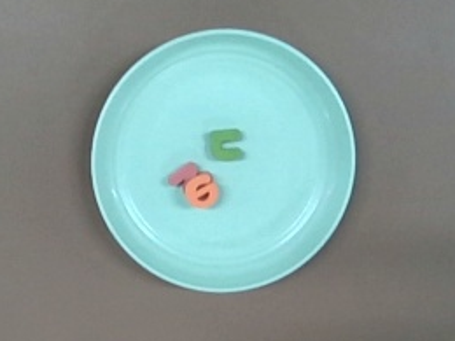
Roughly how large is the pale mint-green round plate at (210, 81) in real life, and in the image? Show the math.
True span ≈ 19.7 cm
Edge pixels: (91, 160), (354, 160)
Span in pixels = 354 − 91 = 263 px
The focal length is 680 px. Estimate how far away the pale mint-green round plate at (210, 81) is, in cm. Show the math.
Depth = focal length × true span ÷ span in pixels = 680 × 19.7 ÷ 263 = 50.9 cm
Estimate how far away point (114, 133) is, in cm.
51.5
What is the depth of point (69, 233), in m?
0.550
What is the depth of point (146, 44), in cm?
51.4
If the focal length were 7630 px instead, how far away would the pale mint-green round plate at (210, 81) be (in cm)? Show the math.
Depth = focal length × true span ÷ span in pixels = 7630 × 19.7 ÷ 263 = 571.5 cm
